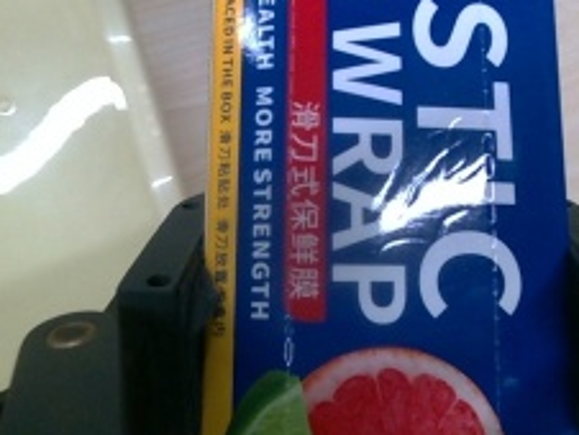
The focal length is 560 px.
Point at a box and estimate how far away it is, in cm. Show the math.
Location: (388, 395)
Edge pixels: (208, 194), (564, 194)
Size in the image = 564 − 208 = 356 px
True size ≈ 5.4 cm
Distance = focal length × true size ÷ size in the image = 560 × 5.4 ÷ 356 = 8.5 cm
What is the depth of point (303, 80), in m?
0.085
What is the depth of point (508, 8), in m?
0.088
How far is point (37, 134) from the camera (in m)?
0.308
